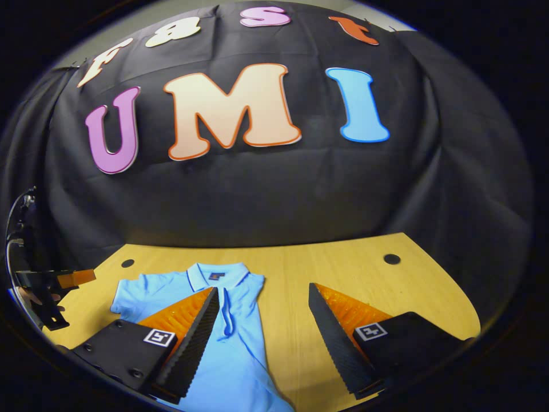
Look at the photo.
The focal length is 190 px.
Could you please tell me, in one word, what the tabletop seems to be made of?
Wood

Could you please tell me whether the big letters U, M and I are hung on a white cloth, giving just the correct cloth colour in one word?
Black

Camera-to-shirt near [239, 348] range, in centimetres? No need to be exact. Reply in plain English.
21 cm, roughly.

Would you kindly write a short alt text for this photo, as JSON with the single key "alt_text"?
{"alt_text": "A light blue polo shirt lies on a table between two gripper fingers, with colourful letters on the backdrop behind."}

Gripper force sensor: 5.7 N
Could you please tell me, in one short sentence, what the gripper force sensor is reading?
The gripper force sensor reads 5.7 N.

